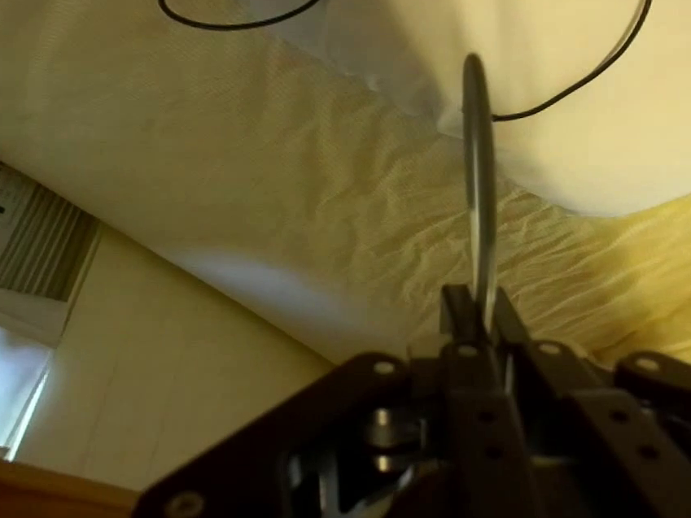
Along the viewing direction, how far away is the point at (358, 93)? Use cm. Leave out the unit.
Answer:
87.1
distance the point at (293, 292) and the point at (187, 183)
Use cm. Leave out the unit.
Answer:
46.4
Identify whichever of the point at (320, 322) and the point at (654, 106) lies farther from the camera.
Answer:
point at (320, 322)
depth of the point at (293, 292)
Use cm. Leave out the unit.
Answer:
149.4
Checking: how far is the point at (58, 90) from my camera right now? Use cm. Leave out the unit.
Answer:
91.8
